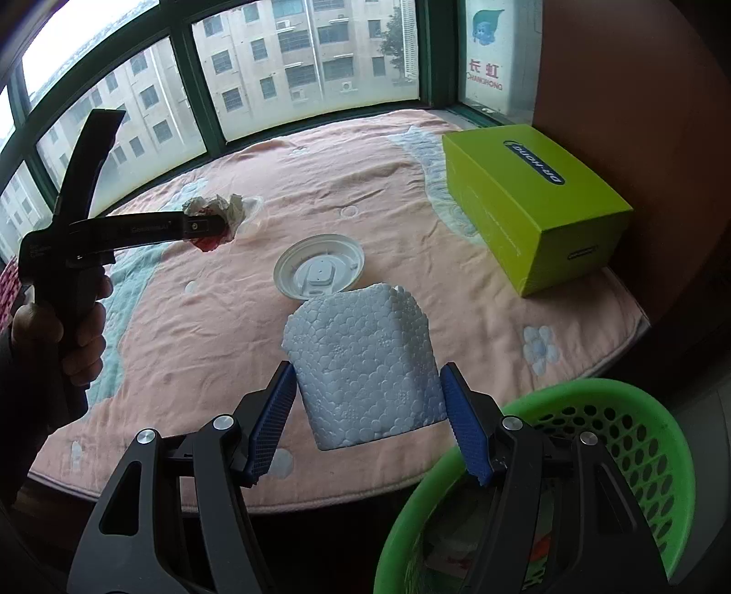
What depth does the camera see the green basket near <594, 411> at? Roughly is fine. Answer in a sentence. The green basket near <594, 411> sits about 6 inches away.
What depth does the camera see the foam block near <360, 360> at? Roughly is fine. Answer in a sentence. The foam block near <360, 360> sits about 4 inches away.
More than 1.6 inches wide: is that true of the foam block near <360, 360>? Yes.
